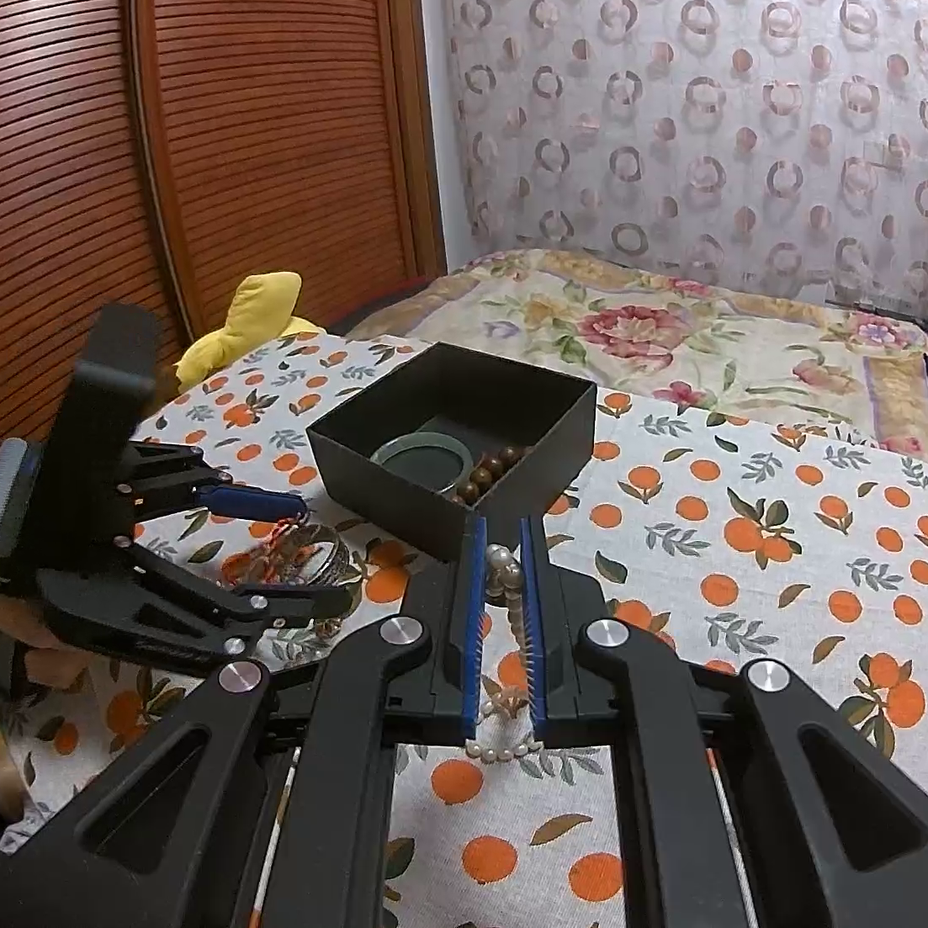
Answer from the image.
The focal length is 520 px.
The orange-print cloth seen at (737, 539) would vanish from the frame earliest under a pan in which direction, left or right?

Left.

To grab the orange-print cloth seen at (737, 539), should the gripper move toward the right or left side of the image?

Right.

